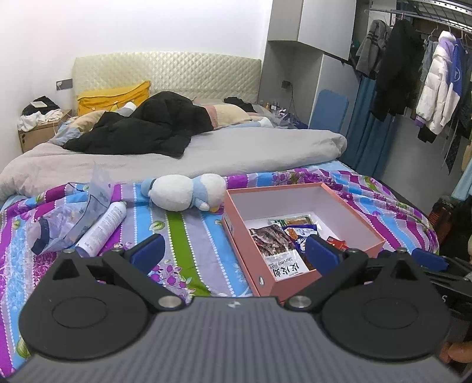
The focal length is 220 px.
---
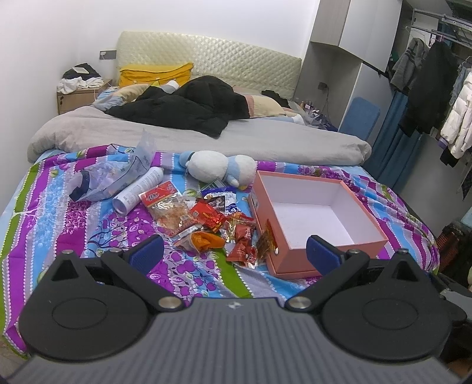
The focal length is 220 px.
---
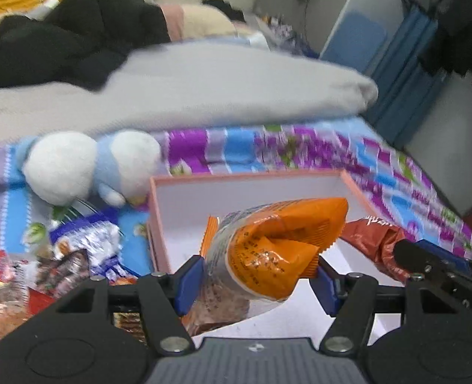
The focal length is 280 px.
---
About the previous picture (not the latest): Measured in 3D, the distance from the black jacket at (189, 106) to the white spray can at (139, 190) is 21 in.
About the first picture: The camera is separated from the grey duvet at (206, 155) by 36 in.
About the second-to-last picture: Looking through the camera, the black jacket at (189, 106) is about 38 in away.
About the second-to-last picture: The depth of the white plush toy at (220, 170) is 28 in.
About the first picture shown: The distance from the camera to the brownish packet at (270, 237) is 21 in.
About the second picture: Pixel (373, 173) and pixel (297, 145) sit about 83 in from each other.
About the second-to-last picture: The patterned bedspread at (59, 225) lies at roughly 18 in from the camera.
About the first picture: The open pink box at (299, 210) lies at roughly 29 in from the camera.
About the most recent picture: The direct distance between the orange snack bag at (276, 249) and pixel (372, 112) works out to 105 in.
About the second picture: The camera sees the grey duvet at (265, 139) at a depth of 41 in.
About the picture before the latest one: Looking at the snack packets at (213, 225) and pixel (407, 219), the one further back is pixel (407, 219).
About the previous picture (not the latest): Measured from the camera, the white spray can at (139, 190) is 23 in away.
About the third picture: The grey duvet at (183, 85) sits 25 in from the camera.
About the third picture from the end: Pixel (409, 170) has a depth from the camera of 78 in.
